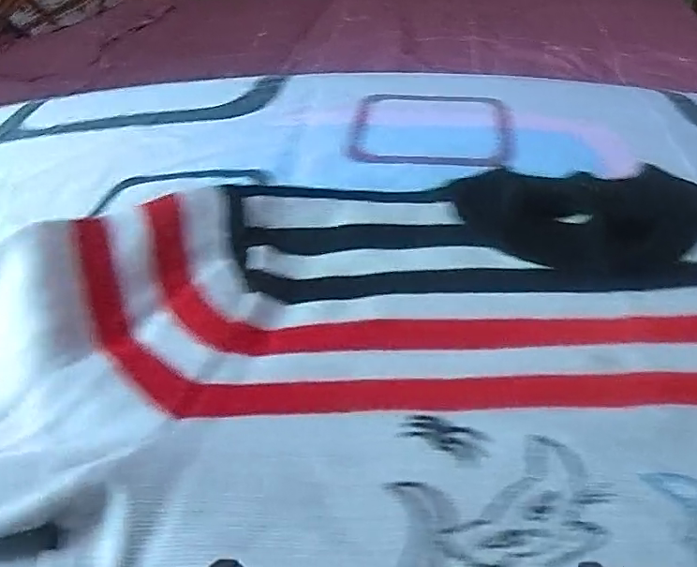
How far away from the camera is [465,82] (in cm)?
53.8

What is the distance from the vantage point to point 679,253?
33.5cm

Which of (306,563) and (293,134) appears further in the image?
(293,134)

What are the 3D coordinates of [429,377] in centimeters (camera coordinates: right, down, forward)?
(3.2, 3.7, 27.5)

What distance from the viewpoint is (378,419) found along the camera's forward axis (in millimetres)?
258

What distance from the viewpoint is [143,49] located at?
158.1cm

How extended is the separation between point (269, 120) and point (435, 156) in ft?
0.426

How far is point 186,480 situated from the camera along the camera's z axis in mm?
236

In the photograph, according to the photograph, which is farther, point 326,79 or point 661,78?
point 661,78

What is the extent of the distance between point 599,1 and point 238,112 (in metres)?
1.449

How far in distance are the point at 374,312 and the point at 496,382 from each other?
0.067 metres

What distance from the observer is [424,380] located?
27.4 centimetres

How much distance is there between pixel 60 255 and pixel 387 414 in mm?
178

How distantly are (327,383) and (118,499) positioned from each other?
0.094 metres

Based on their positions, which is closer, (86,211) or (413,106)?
(86,211)

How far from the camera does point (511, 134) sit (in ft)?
1.501

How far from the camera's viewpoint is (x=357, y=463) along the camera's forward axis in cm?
24.2

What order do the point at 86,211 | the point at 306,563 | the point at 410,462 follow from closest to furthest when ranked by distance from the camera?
the point at 306,563 < the point at 410,462 < the point at 86,211

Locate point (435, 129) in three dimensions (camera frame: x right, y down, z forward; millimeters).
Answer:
(57, -105, 465)

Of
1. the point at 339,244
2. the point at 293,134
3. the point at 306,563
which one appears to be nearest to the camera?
the point at 306,563

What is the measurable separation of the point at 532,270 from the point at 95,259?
21.1 centimetres

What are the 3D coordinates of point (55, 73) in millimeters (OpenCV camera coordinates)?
(-662, -495, 1438)

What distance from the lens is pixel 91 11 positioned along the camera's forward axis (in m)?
1.776
